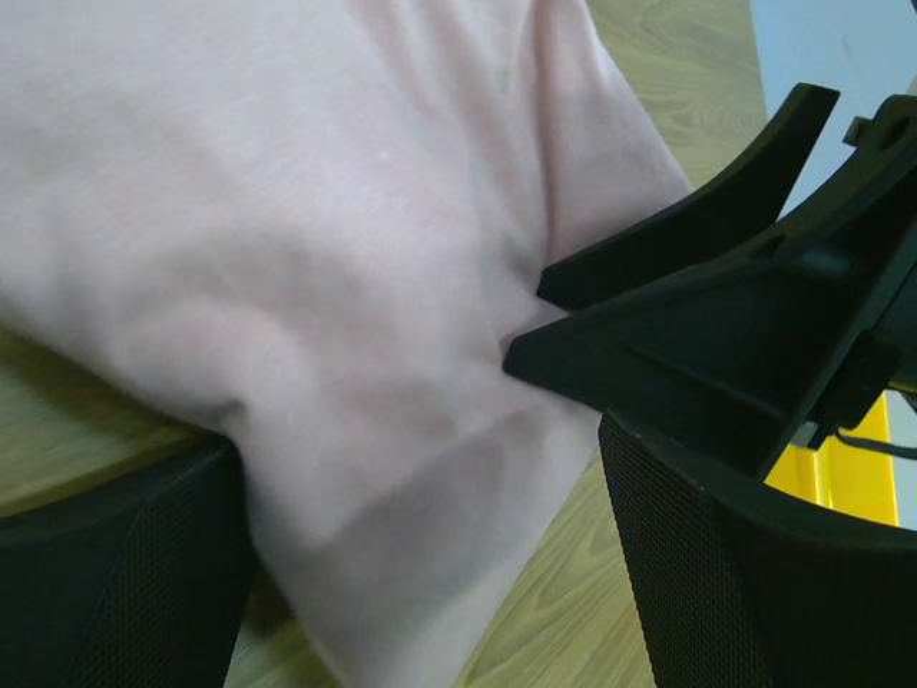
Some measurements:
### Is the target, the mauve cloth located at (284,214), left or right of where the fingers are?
left

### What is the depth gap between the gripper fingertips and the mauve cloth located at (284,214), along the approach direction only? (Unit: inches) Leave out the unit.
1.0

